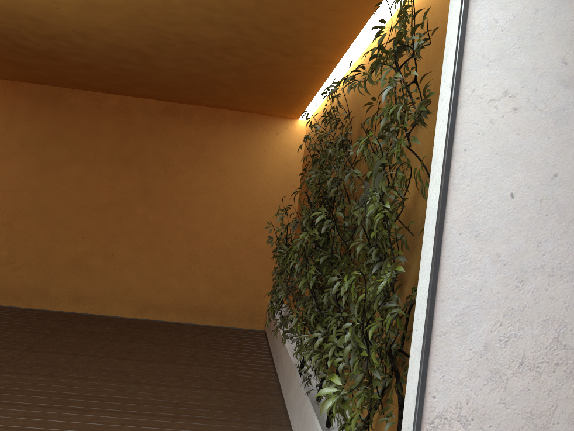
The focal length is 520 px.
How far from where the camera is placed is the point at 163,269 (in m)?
7.12

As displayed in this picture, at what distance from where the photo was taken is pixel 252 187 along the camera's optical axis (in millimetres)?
7244

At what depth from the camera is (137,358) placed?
5.26 meters

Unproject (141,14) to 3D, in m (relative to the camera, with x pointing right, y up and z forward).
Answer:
(-1.10, 1.52, 3.92)

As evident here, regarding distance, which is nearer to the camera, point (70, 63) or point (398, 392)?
point (398, 392)

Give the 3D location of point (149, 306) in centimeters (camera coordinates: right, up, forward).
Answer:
(-189, -124, 711)

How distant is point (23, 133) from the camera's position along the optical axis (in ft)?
22.7

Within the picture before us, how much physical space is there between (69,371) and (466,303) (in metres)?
4.08

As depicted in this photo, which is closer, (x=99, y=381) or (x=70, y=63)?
(x=99, y=381)

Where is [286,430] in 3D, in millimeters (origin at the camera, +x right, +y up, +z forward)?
(-7, -1614, 3910)

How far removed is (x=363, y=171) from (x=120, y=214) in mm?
4389

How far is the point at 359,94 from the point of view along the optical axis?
412 cm

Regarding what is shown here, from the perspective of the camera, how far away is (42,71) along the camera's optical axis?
613 cm

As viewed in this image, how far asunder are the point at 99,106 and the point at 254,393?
4.50 metres

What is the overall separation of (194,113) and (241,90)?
4.63ft

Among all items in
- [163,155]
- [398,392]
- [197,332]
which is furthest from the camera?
[163,155]

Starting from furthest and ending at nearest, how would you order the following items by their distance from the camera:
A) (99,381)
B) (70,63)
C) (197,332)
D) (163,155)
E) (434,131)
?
(163,155)
(197,332)
(70,63)
(99,381)
(434,131)

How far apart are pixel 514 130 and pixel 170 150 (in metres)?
5.99

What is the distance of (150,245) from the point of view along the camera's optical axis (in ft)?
23.3

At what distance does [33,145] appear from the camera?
22.8 ft

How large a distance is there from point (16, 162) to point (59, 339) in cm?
270

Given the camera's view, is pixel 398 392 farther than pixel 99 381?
No

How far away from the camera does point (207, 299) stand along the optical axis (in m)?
7.19
